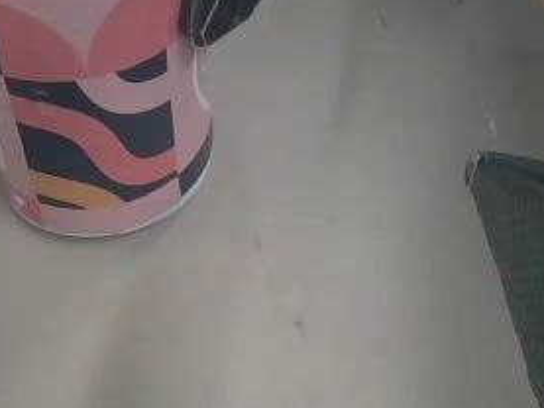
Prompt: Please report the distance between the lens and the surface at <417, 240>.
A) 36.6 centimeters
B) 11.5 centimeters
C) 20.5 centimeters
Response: C

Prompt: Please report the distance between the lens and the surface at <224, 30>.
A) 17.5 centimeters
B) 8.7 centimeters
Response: A

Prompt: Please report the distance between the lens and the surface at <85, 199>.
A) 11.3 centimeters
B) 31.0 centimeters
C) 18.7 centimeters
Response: C

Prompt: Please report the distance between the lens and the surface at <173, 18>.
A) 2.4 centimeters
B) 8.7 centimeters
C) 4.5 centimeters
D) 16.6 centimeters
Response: D

